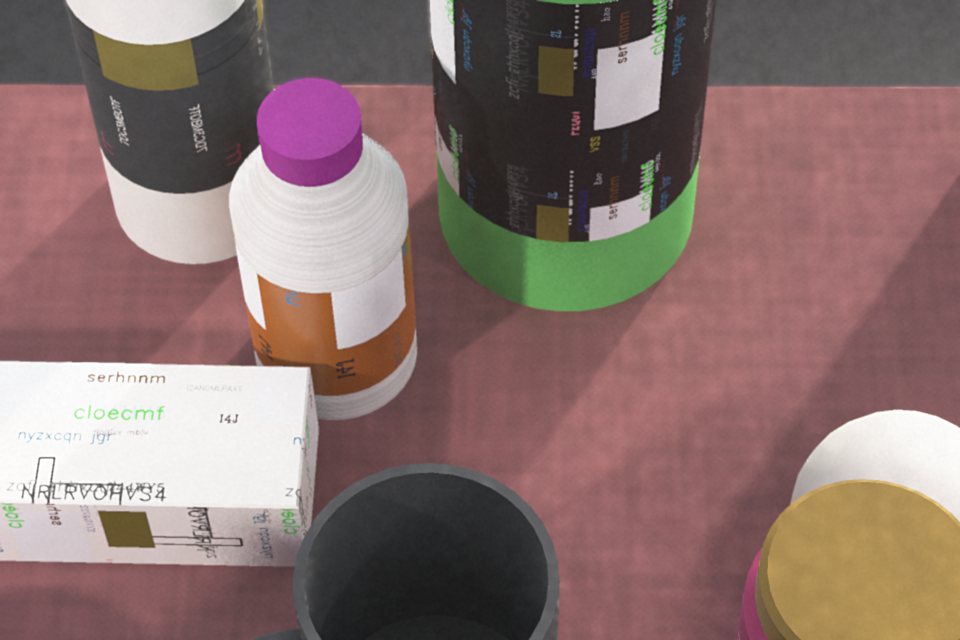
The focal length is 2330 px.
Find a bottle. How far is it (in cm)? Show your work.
Position in the image: (326, 249)
Endpoints: (239, 262), (409, 235)
Size in the image = √((409 − 239)² + (262 − 235)²) = 172 px
Real size ≈ 5.2 cm
Depth = focal length × real size ÷ size in the image = 2330 × 5.2 ÷ 172 = 70.4 cm
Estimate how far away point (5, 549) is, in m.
0.726
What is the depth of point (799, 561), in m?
0.587
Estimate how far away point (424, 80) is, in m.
1.748
